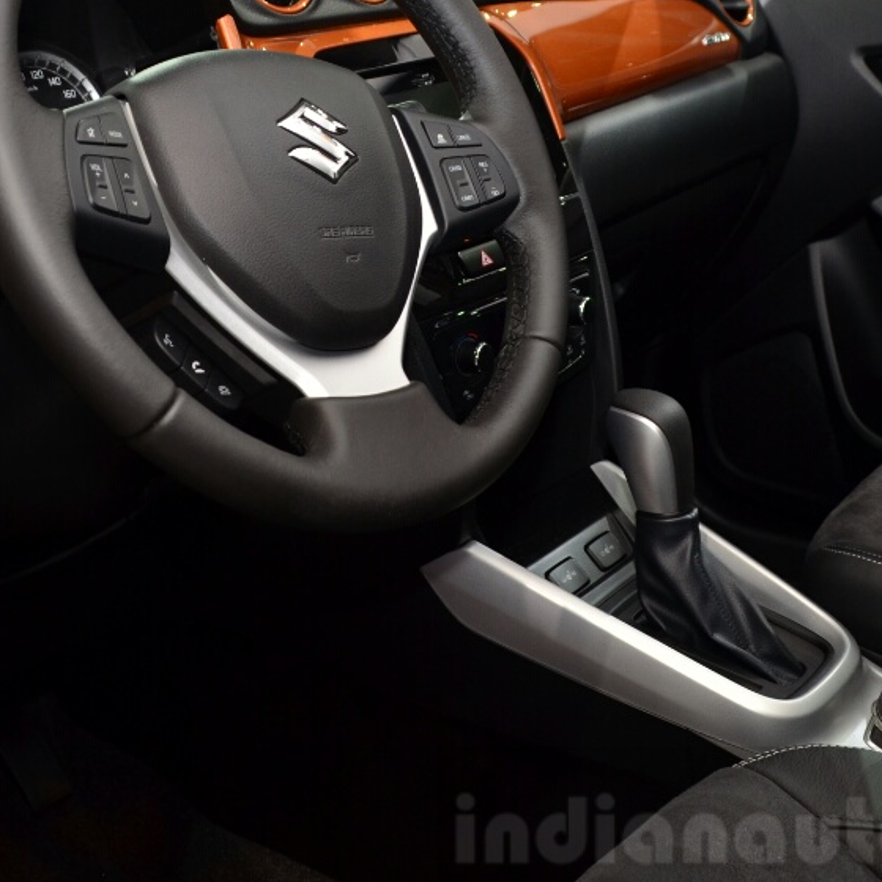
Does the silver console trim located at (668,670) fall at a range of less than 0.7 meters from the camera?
No

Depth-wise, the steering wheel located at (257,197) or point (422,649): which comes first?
The steering wheel located at (257,197)

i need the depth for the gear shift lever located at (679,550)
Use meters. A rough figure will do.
1.14 meters

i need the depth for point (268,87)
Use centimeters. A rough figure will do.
95 centimeters

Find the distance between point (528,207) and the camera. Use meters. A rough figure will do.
1.01 meters

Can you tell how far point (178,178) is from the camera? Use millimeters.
886 millimeters

